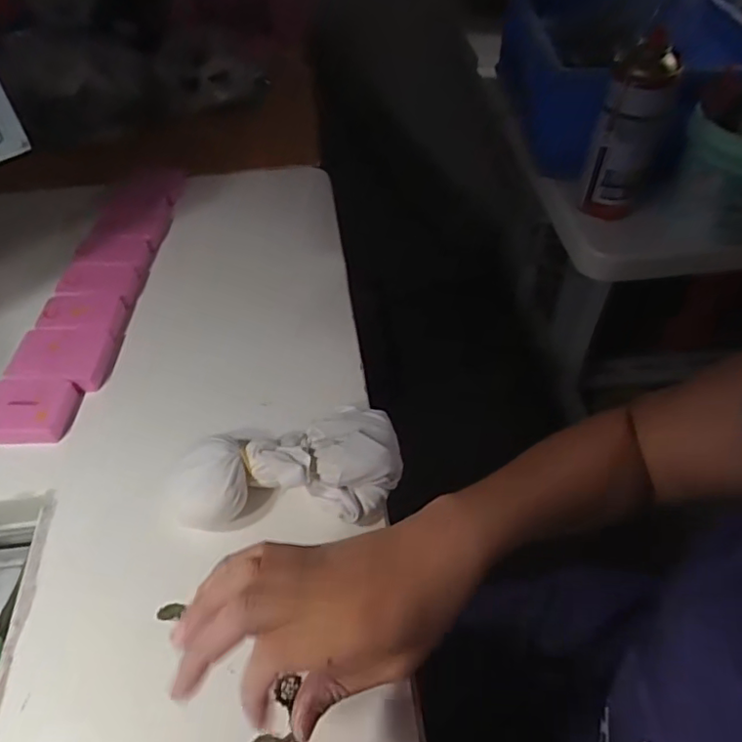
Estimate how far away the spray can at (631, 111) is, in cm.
56.5
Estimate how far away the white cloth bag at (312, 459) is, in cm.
43.0
